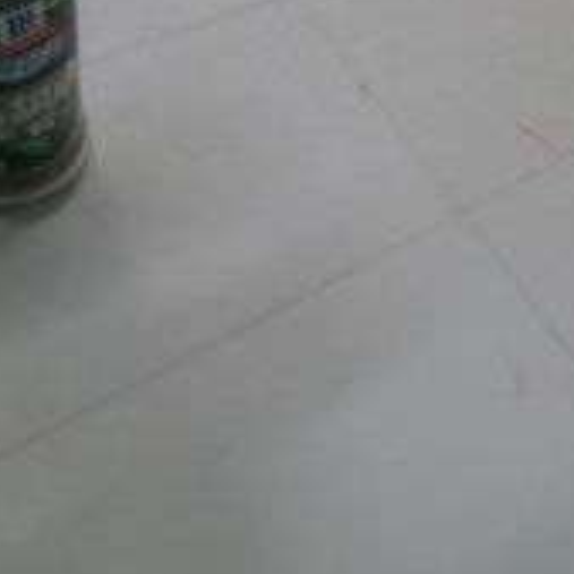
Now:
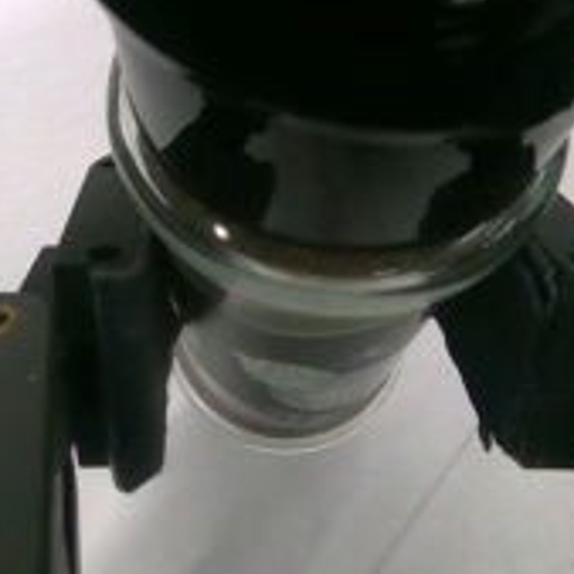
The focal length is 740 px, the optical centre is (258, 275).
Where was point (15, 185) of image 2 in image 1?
out of view
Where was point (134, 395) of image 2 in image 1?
on the gripper
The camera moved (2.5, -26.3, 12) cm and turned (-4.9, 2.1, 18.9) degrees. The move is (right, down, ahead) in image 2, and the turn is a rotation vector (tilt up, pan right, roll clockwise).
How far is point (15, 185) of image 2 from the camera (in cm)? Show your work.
Match in image 1: out of view, so can't triangulate
Depth ≈ 18.3 cm
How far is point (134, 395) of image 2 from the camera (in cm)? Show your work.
Match in image 1: it moves with the camera, so can't triangulate
Depth ≈ 8.4 cm
